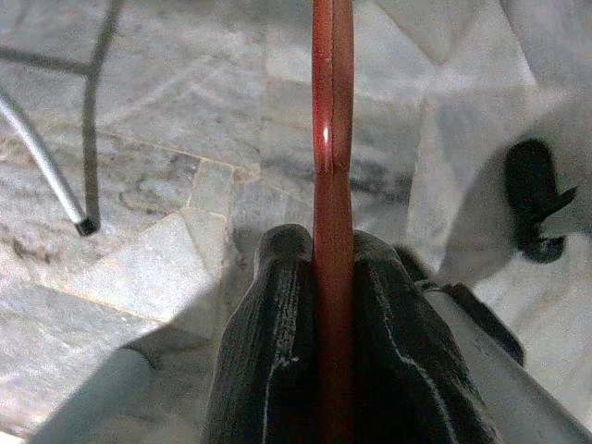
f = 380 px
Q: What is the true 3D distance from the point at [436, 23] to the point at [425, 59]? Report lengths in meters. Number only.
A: 0.060
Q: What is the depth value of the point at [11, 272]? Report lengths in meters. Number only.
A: 0.688
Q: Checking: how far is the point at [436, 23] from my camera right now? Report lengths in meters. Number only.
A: 0.612
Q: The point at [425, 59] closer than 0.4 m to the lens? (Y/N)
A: N
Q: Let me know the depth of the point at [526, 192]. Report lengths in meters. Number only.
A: 0.606
